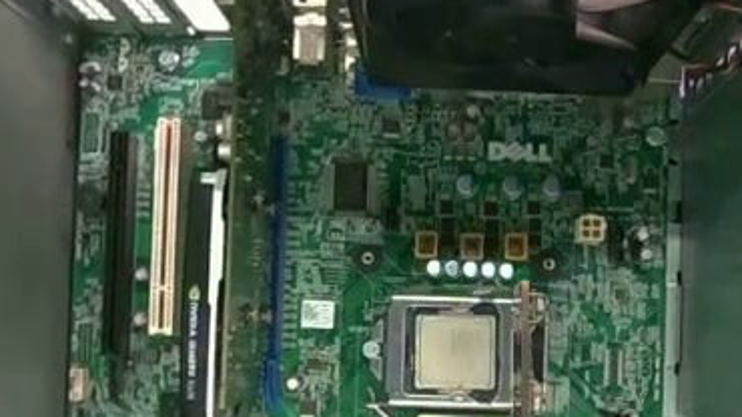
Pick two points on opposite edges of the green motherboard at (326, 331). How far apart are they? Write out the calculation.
Physical size ≈ 24.2 cm
Edge pixels: (73, 316), (662, 352)
Size in pixels = √((662 - 73)² + (352 - 316)²) = 590 px
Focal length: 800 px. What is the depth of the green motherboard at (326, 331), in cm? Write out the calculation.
Depth = focal length × physical size / size in pixels = 800 × 24.2 / 590 = 32.8 cm
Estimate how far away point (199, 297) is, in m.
0.26
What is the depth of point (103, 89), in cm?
32.3
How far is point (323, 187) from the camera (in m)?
0.33
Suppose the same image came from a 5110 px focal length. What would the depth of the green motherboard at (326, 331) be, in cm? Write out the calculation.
Depth = focal length × physical size / size in pixels = 5110 × 24.2 / 590 = 209.6 cm
